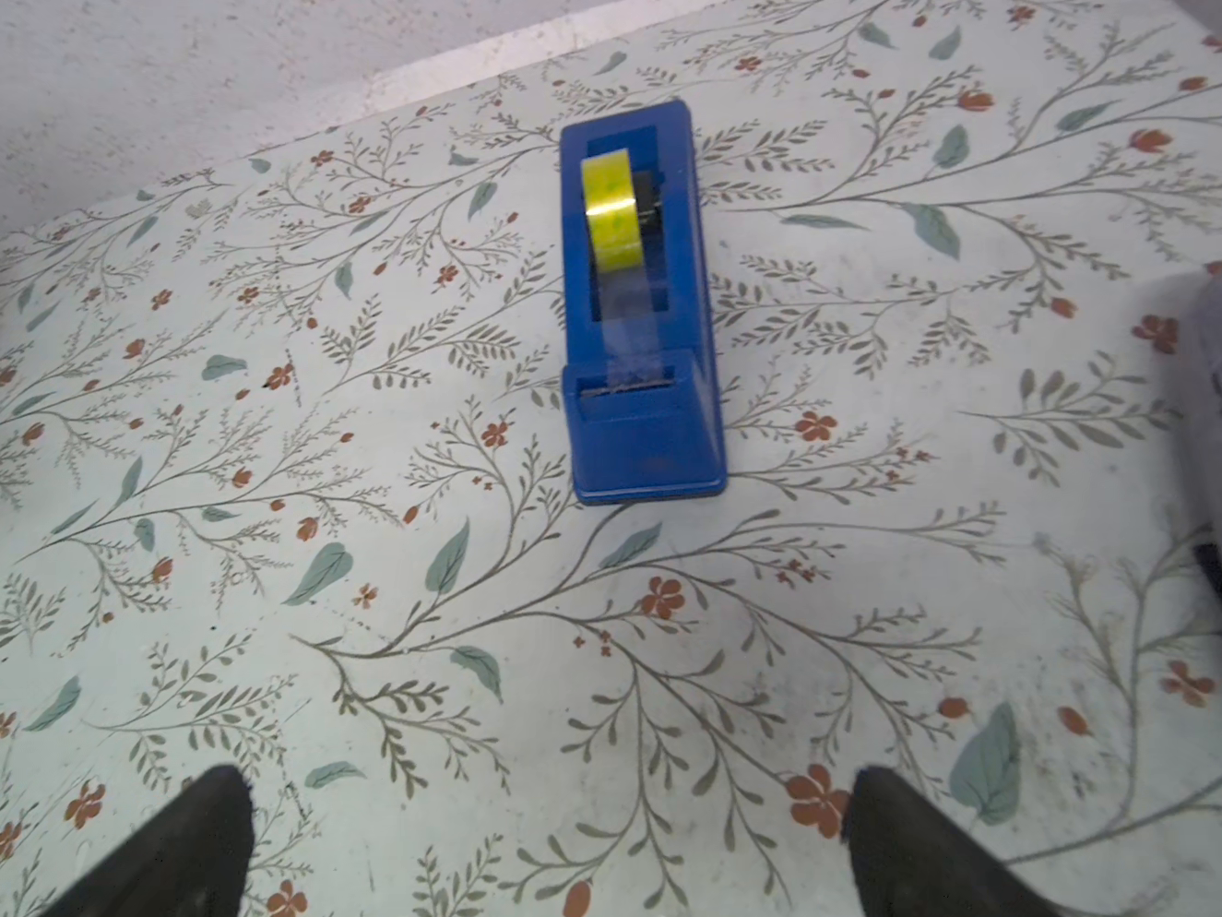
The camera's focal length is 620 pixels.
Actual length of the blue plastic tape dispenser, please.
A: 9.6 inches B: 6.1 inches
B

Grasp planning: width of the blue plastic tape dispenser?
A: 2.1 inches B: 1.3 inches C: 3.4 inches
A

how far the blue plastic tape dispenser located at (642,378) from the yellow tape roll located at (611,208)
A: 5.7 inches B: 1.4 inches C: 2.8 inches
C

